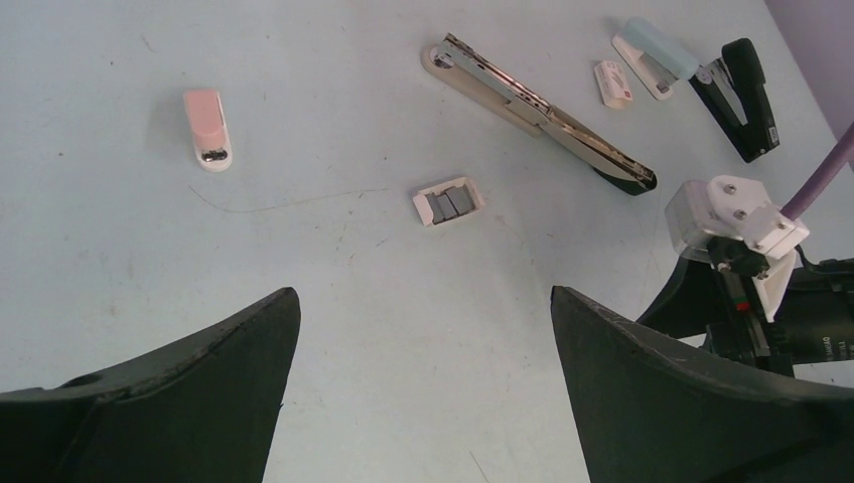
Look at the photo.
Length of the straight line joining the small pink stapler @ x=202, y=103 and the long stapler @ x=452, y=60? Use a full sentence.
The long stapler @ x=452, y=60 lies at a distance from the small pink stapler @ x=202, y=103 of about 241 millimetres.

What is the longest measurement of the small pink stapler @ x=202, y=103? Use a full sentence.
The maximum extent of the small pink stapler @ x=202, y=103 is roughly 64 millimetres.

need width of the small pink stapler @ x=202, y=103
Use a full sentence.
To grasp the small pink stapler @ x=202, y=103, the gripper must open about 24 millimetres.

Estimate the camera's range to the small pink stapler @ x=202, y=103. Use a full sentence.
The small pink stapler @ x=202, y=103 is at a depth of 336 millimetres.

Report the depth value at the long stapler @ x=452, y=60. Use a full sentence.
The camera is separated from the long stapler @ x=452, y=60 by 444 millimetres.

